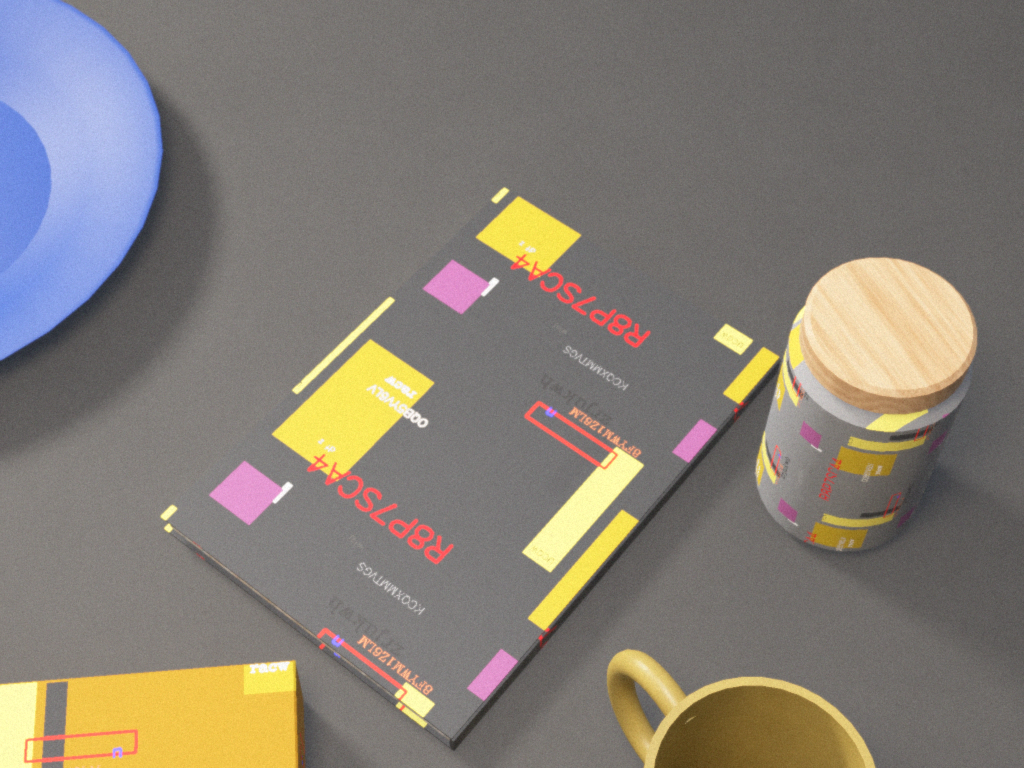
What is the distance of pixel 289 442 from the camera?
2.291 ft

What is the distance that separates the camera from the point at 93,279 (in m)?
0.728

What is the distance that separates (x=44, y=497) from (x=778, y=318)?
1.067 feet

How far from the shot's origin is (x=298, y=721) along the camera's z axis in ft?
2.006

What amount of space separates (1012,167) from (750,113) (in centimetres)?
12.7

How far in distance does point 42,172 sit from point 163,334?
111 millimetres

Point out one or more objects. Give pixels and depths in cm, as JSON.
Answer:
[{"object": "book", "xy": [472, 461], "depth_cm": 69.5}, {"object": "jar", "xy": [864, 402], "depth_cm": 59.8}]

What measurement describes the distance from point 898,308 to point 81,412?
1.124 feet

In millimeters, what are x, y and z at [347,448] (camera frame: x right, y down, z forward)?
(-68, 27, 697)

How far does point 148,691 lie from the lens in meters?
0.608

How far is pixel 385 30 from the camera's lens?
84.8cm

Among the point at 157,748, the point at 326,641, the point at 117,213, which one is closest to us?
the point at 157,748

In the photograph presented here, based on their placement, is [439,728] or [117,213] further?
[117,213]

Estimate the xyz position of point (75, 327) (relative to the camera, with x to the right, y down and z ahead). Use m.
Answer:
(-0.192, -0.025, 0.743)

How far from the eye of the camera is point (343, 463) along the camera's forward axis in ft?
2.274

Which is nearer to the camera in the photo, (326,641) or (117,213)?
(326,641)

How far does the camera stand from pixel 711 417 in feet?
2.325

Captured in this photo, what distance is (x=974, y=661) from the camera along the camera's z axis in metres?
0.660
